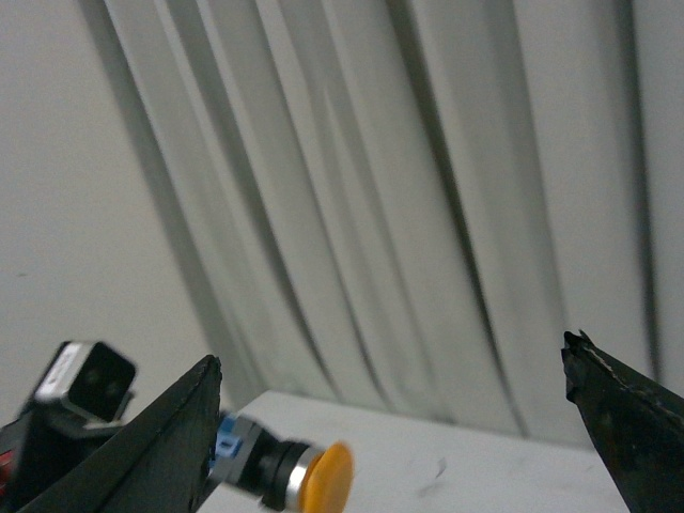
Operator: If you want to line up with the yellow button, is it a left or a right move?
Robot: The yellow button? left.
